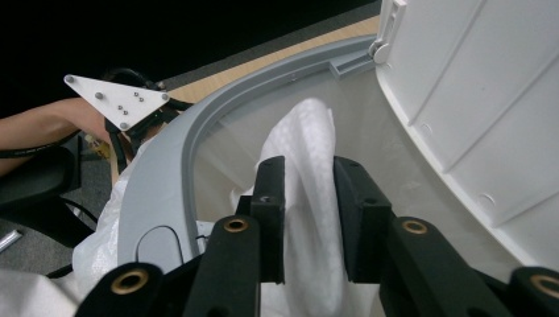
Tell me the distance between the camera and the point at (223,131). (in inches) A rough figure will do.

7 inches

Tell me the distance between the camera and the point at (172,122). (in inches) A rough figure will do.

6 inches

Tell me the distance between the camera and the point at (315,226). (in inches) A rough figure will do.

4 inches

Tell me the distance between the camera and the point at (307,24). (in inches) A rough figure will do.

56 inches

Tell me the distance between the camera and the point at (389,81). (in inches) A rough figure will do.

7 inches

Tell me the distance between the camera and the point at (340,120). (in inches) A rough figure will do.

8 inches

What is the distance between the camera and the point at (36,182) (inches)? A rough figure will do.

16 inches

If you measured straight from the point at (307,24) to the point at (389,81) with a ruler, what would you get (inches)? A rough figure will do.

55 inches

